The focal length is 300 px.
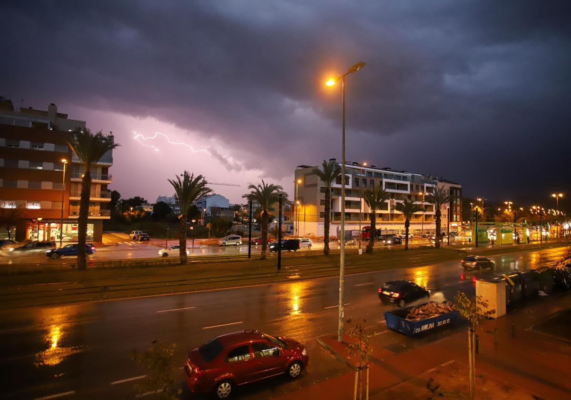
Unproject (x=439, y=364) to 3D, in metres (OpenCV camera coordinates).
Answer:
(5.29, 5.65, 10.43)

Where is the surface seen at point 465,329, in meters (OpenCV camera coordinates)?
(8.39, 6.04, 14.13)

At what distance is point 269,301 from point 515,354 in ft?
39.3

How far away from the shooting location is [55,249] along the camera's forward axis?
3406 cm

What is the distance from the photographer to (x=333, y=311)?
16719 mm

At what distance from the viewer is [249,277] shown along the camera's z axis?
25.4 m

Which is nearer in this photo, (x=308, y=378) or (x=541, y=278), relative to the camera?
(x=308, y=378)

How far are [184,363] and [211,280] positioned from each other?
14.0m

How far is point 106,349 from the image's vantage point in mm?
11305

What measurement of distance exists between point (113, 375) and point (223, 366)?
3.90 m

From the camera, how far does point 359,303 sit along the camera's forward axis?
18.5 meters

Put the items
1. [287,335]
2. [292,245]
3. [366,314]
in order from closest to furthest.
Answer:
[287,335], [366,314], [292,245]

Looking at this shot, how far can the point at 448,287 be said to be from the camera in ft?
76.5

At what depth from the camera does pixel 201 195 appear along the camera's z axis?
2914 cm

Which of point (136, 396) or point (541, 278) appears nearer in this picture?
point (136, 396)

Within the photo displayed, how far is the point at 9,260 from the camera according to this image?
3141 centimetres

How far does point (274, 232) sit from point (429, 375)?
57.2 m

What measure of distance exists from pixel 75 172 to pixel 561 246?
9077cm

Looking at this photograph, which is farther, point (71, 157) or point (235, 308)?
point (71, 157)

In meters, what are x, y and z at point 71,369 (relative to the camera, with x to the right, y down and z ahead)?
(-6.84, 5.41, 9.71)

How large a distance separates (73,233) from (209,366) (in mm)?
54837

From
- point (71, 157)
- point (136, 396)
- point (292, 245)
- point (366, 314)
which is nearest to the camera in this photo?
point (136, 396)

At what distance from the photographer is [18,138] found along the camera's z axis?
49438 millimetres
